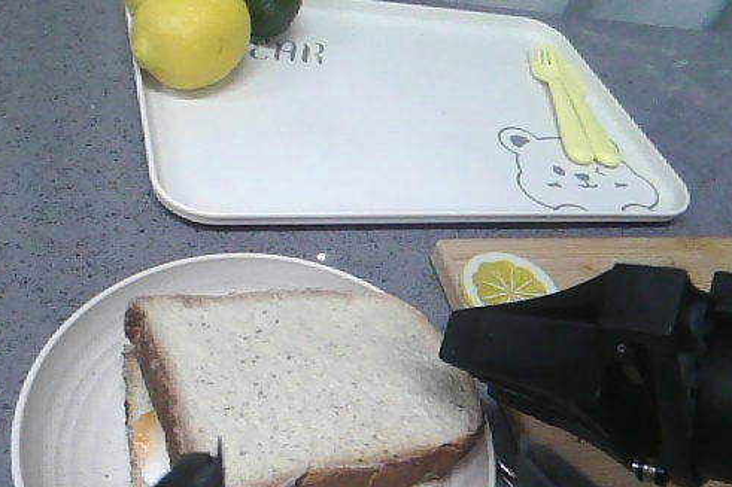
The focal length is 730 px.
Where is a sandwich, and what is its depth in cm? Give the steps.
Pixel: (328, 401)
Edge pixels: (128, 438), (481, 422)
Size in pixels = √((481 - 128)² + (438 - 422)²) = 353 px
Actual size ≈ 14.5 cm
Distance = focal length × actual size / size in pixels = 730 × 14.5 / 353 = 30.0 cm
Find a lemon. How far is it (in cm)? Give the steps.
Pixel: (190, 43)
Edge pixels: (133, 44), (248, 44)
Size in pixels = 248 - 133 = 115 px
Actual size ≈ 7.2 cm
Distance = focal length × actual size / size in pixels = 730 × 7.2 / 115 = 45.7 cm
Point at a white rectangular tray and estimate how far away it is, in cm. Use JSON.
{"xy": [388, 112], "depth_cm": 53.0}
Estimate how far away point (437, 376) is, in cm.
32.5
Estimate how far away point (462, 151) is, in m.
0.52
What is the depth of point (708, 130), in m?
0.64
